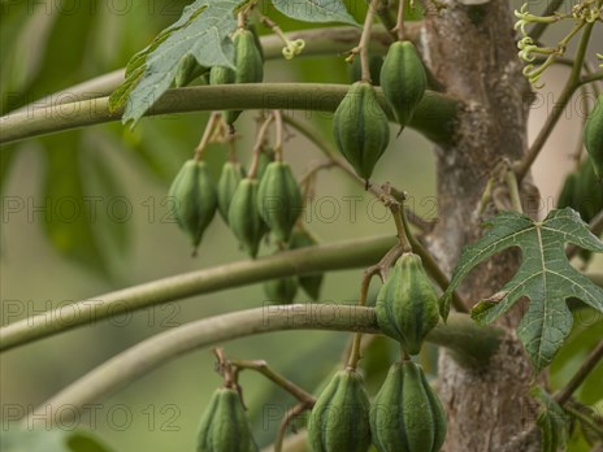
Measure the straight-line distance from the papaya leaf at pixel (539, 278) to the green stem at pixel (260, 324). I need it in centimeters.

Just about 21.8 cm.

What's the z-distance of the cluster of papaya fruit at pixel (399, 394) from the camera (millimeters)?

It's 1499 mm away.

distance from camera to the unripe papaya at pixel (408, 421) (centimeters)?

The unripe papaya at pixel (408, 421) sits about 148.8 cm away.

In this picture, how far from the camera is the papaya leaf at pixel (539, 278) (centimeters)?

About 148.0 cm from the camera.

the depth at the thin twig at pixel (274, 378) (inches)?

Around 63.2 in.

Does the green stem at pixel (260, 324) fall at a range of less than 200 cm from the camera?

yes

